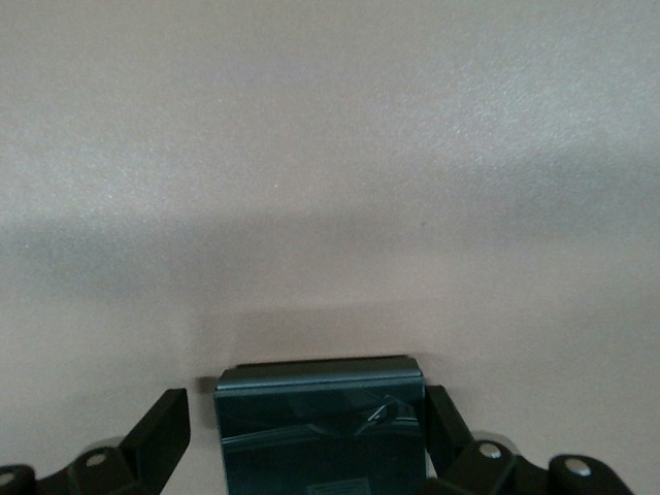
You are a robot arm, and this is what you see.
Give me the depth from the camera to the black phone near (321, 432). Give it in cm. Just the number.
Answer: 13.4
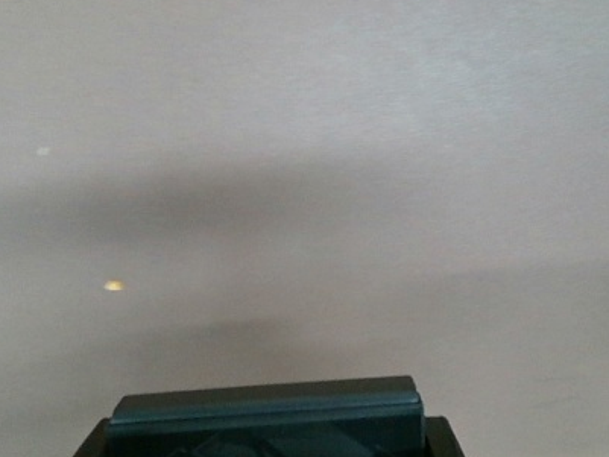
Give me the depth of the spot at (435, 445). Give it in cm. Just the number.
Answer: 13.6
